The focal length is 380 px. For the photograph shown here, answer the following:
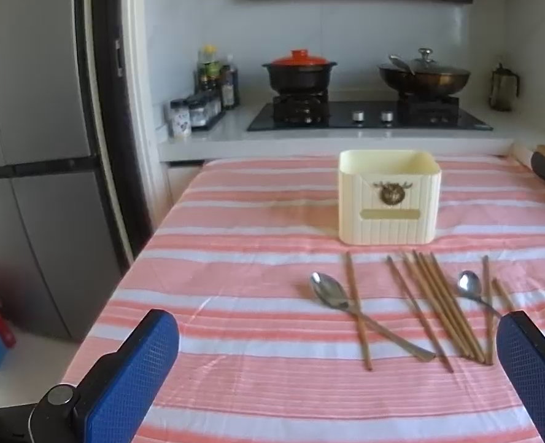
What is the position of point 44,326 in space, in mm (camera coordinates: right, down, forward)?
(-1048, 471, 1446)

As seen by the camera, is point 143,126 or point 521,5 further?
point 521,5

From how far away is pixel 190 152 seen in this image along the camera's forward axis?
1.058 m

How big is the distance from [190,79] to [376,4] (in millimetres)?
787

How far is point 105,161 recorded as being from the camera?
102.4 cm

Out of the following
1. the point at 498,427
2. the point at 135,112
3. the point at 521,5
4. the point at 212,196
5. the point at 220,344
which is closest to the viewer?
the point at 498,427

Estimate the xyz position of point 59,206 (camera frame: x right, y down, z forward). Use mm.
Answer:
(-719, -43, 1129)

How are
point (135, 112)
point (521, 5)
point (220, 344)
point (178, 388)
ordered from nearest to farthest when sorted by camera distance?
1. point (178, 388)
2. point (220, 344)
3. point (135, 112)
4. point (521, 5)

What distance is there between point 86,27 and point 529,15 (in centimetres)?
149.3

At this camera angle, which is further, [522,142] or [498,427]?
[522,142]

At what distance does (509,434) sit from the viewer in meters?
0.270

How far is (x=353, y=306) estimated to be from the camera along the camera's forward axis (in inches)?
18.97

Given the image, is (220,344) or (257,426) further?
(220,344)

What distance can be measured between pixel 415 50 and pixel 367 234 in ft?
3.683

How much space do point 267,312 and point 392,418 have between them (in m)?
0.220

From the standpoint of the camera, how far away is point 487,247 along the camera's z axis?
0.560 m

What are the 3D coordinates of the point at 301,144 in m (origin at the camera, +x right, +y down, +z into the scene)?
(0.076, -0.207, 1.001)

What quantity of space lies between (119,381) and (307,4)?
1.550m

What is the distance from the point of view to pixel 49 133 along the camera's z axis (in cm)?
101.6

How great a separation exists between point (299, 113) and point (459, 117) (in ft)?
1.806

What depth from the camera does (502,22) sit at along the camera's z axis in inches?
48.17

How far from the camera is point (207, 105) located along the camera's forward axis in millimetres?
1182

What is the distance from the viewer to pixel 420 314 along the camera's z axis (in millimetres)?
448
